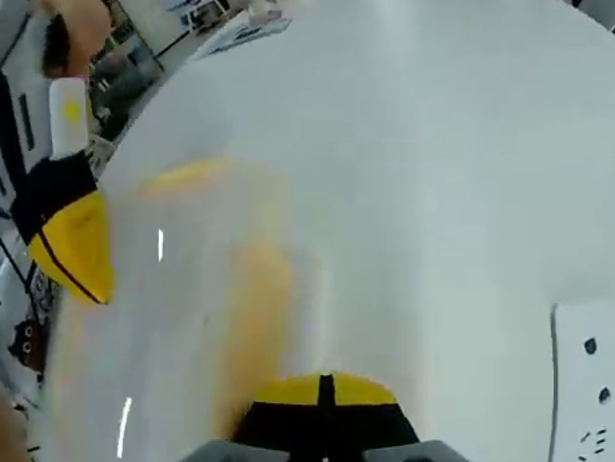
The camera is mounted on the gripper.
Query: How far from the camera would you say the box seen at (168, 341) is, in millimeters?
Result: 174 mm
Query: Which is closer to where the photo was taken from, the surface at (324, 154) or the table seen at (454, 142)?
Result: the table seen at (454, 142)
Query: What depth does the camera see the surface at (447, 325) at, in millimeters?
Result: 127 mm
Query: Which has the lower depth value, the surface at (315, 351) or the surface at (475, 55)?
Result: the surface at (315, 351)
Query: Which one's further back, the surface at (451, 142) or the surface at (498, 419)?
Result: the surface at (451, 142)
